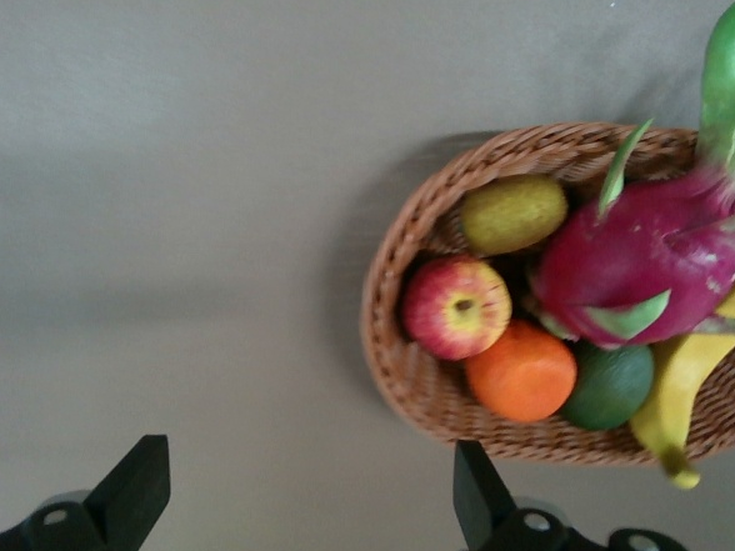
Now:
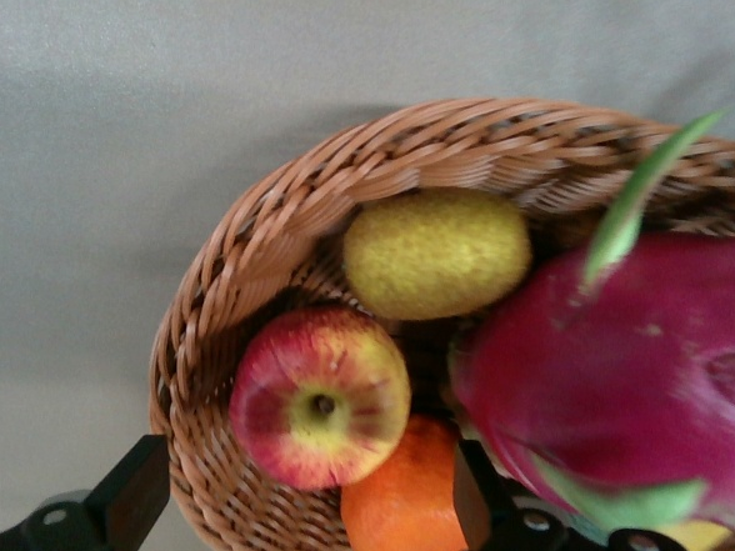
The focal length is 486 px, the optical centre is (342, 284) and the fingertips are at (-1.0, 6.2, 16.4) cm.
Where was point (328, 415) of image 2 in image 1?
[467, 311]
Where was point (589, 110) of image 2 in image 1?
[589, 124]
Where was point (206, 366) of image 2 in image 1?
[391, 297]
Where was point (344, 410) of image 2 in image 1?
[476, 306]
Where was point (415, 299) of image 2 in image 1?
[509, 237]
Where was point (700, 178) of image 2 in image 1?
[653, 150]
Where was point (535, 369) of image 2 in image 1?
[579, 263]
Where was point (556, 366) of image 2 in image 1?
[590, 259]
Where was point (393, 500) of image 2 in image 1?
[508, 359]
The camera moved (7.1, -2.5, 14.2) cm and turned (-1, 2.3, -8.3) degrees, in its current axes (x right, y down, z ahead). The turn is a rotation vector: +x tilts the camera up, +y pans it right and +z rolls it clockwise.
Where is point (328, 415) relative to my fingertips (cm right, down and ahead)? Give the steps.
Same point in image 1: (467, 311)
Lens distortion: small
With the camera's turn undone = (467, 311) rotated by (1, -2.3, 8.3) degrees = (442, 318)
Parallax in x = 442 - 328 = 114 px
Pixels from centre = 442 - 342 = 100 px
Depth = (focal length * move right - pixels from centre * move ahead) / parallax = (486 * 7.1 - 100 * 14.2) / 114 = (3450.6 - 1420) / 114 = 2030.6 / 114 = 17.8 cm
Right of the camera = (x - centre x) * depth / focal length = (328 - 342) * 17.8 / 486 = -0.5 cm
Down from the camera = (y - centre y) * depth / focal length = (415 - 284) * 17.8 / 486 = 4.8 cm
Offset = (right, down, depth) - fingertips = (-0.5, 4.8, 17.8) - (-1.0, 6.2, 16.4) = (0.5, -1.4, 1.4) cm
Between the fingers? maybe
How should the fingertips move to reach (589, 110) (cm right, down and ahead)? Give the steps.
Same point in image 1: (589, 124)
Lens distortion: small
With the camera's turn undone = (589, 124) rotated by (1, -2.3, 8.3) degrees = (587, 153)
Parallax in y = 153 - 110 = 43 px
Pixels from centre = 153 - 284 = -131 px
Depth = (focal length * move down - pixels from centre * move ahead) / parallax = (486 * (-2.5) - (-131) * 14.2) / 43 = (-1215 - (-1860.2)) / 43 = 645.2 / 43 = 15.0 cm
Right of the camera = (x - centre x) * depth / focal length = (589 - 342) * 15.0 / 486 = 7.6 cm
Down from the camera = (y - centre y) * depth / focal length = (110 - 284) * 15.0 / 486 = -5.4 cm
Offset = (right, down, depth) - fingertips = (7.6, -5.4, 15.0) - (-1.0, 6.2, 16.4) = (8.6, -11.6, -1.4) cm
Between the fingers? no
